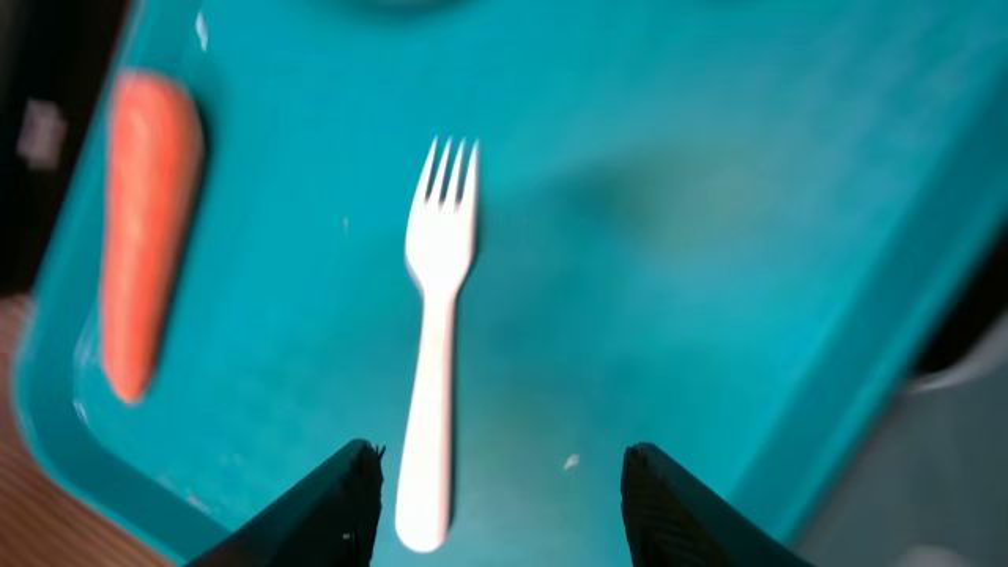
1. What is the longest measurement of the carrot? Say it as you would aloud.
five inches
